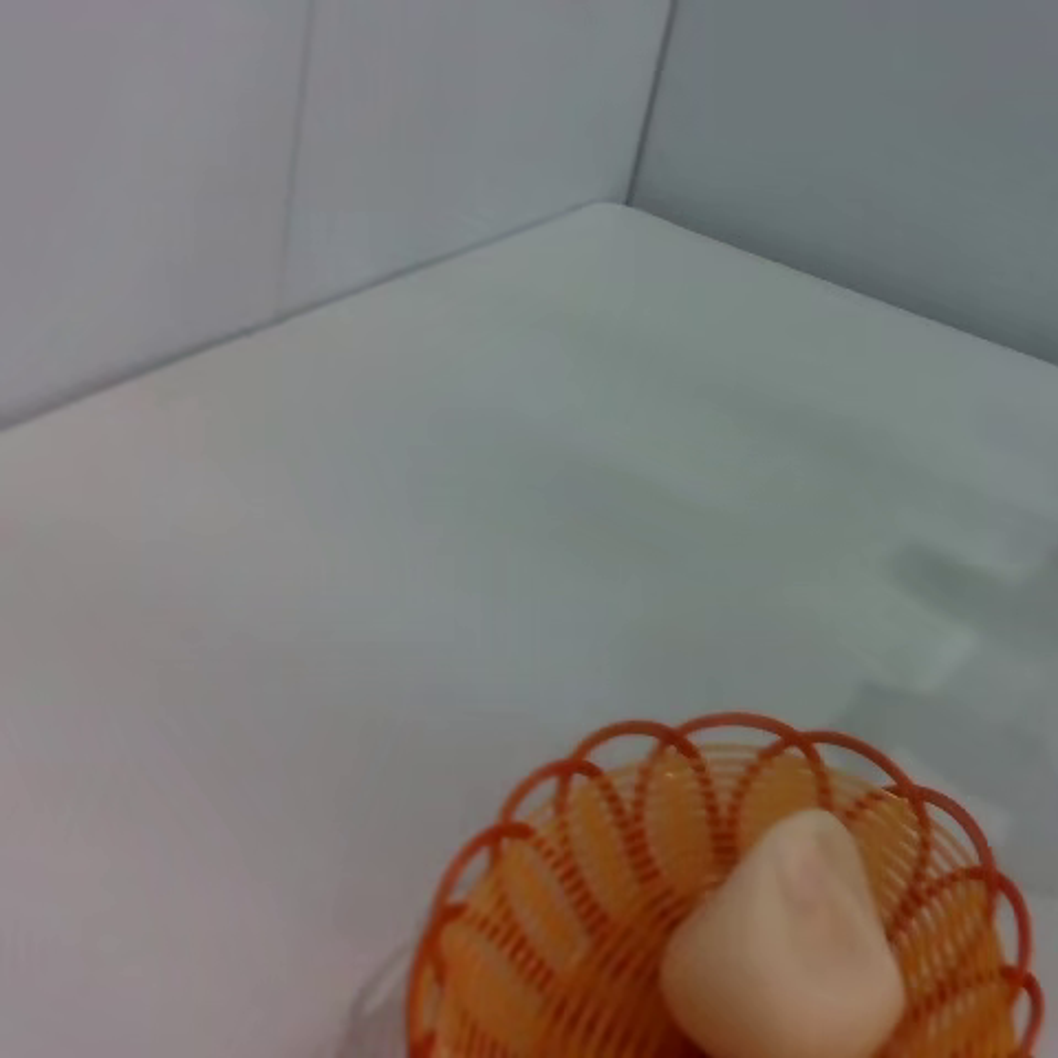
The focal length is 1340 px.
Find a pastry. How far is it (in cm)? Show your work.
Position in the image: (776, 951)
Edges: (661, 991), (880, 918)
Span in pixels = √((880 - 661)² + (991 - 918)²) = 231 px
Actual span ≈ 5.2 cm
Depth = focal length × actual span / span in pixels = 1340 × 5.2 / 231 = 30.2 cm
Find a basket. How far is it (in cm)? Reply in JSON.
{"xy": [554, 929], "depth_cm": 31.8}
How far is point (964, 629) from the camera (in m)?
0.549
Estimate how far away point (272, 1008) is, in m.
0.313
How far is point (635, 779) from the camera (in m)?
0.352
